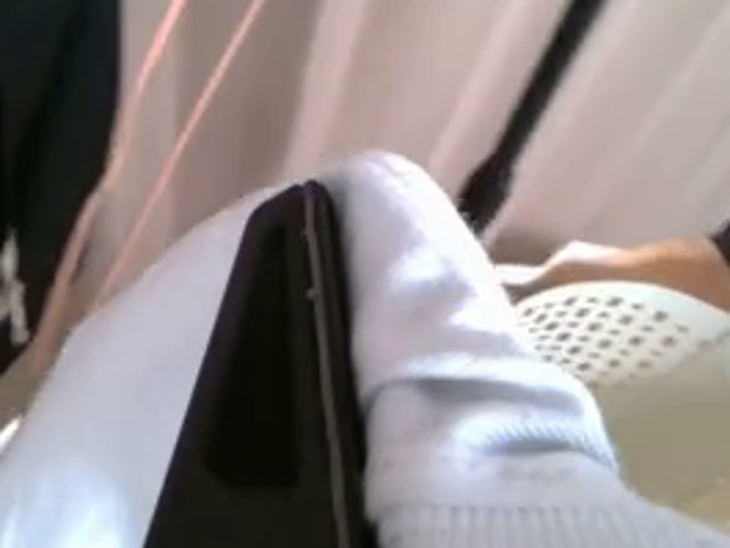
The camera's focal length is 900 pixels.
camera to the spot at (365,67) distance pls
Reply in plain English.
I'd say 0.993 meters.
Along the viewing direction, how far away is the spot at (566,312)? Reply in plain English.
Close to 1.368 meters.
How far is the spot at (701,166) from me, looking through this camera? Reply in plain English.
The spot at (701,166) sits about 1.560 meters away.
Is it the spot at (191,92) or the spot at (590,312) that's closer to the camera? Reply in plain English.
The closer one is the spot at (191,92).
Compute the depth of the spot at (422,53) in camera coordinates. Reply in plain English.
I'd say 1.008 meters.
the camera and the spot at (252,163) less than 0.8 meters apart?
No.
